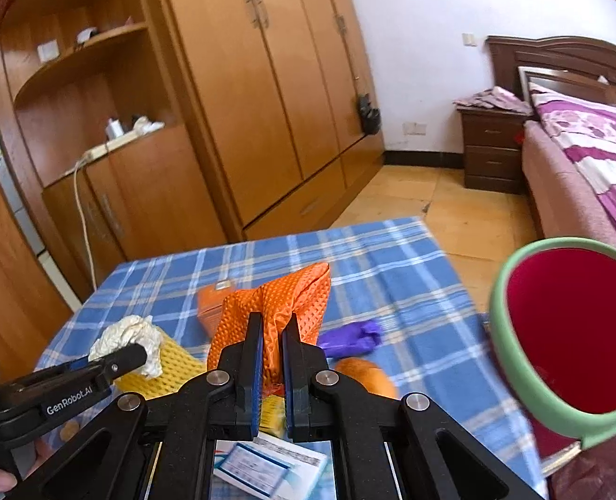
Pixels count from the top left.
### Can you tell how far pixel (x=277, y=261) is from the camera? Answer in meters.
That's 0.408 meters.

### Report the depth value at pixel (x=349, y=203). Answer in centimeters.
That's 173.0 centimeters.

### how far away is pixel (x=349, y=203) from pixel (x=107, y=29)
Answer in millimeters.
Roughly 1563 millimeters in a straight line.

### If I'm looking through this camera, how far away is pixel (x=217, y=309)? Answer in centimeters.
It's about 27.1 centimeters away.

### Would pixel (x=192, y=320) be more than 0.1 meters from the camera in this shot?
Yes.

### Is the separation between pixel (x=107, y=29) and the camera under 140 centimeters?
Yes.

